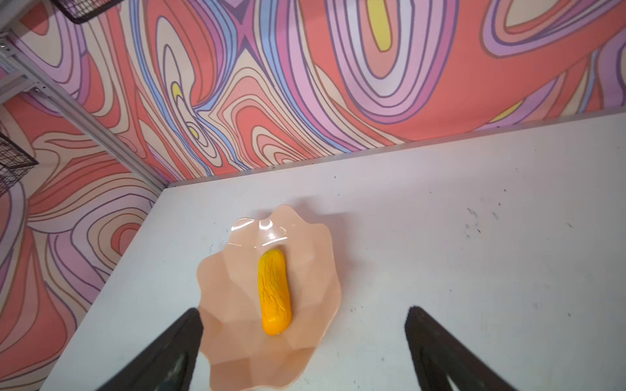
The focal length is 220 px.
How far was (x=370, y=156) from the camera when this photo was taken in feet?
1.576

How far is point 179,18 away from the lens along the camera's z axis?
1.302 feet

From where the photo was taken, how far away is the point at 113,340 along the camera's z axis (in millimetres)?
444

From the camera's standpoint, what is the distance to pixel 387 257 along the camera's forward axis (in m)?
0.343

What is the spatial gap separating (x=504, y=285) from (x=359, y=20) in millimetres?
408

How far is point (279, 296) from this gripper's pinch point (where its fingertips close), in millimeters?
246

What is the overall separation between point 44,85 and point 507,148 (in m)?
0.989

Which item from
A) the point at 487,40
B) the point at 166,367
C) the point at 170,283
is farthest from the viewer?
the point at 170,283

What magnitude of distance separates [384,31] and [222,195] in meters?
0.491

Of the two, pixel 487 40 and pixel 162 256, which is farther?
pixel 162 256

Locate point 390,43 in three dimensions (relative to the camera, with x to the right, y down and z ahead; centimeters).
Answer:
(14.9, -23.5, 36.4)

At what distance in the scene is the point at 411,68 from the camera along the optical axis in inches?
15.14

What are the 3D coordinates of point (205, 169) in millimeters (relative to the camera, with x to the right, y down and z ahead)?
(-298, -73, 686)

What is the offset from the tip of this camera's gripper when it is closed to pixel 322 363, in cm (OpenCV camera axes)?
(3.0, 16.2, 20.0)

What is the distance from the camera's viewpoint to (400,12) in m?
0.334

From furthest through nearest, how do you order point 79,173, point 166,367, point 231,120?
point 79,173, point 231,120, point 166,367

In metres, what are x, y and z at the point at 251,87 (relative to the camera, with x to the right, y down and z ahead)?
(-0.106, -0.213, 0.466)

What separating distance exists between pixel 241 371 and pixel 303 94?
45.1 cm

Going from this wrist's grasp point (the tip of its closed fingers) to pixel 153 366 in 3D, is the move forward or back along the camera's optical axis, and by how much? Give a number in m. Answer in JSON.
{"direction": "back", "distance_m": 0.029}

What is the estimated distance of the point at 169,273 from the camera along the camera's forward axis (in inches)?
19.52

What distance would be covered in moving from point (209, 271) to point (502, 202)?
0.480m

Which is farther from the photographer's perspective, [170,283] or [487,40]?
[170,283]

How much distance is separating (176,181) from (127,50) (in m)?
0.393

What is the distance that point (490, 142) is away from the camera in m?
0.393

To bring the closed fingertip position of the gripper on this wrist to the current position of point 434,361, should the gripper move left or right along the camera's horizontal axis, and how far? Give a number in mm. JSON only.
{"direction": "right", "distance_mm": 48}

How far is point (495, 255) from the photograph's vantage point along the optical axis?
294 millimetres

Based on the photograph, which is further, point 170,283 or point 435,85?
point 170,283
